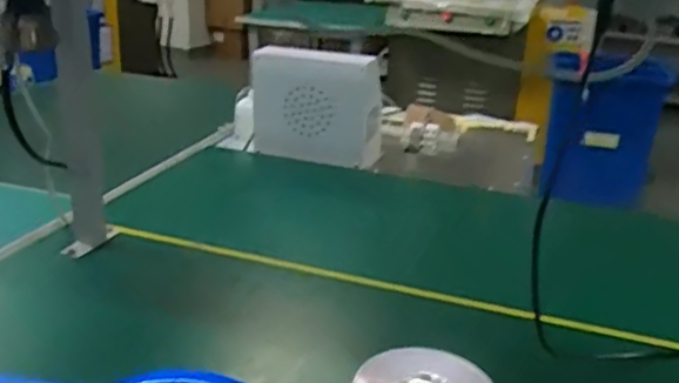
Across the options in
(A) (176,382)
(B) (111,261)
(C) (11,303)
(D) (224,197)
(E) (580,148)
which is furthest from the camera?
(E) (580,148)

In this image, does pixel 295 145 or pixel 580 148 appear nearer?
pixel 295 145

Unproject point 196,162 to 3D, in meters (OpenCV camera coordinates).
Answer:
(-0.265, -0.053, 1.304)

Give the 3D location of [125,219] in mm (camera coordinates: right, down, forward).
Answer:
(-345, 44, 1129)

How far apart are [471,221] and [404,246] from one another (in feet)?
0.44

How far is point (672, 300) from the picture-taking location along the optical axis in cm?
117.3

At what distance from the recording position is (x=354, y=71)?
1249mm

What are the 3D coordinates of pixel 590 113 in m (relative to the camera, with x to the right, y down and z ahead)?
(0.913, -0.284, 2.555)

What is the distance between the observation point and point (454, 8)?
9.338 ft

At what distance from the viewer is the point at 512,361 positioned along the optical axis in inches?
30.81

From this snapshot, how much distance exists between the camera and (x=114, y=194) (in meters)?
1.14

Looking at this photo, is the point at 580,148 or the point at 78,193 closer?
the point at 78,193

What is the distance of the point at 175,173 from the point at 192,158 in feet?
0.22

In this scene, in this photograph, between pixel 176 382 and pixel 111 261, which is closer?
pixel 176 382

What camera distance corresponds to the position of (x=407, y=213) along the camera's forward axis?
131.4 centimetres

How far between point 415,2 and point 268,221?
1883 millimetres

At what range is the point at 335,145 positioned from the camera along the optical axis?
1.31 m

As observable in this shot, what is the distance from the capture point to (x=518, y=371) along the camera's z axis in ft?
2.55

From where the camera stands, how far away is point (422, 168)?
4.722ft

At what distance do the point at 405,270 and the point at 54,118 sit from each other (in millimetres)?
684

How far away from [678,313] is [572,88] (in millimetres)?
1556

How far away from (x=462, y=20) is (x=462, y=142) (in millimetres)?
1465

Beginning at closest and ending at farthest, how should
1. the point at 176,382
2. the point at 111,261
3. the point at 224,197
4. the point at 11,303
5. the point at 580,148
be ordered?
1. the point at 176,382
2. the point at 11,303
3. the point at 111,261
4. the point at 224,197
5. the point at 580,148
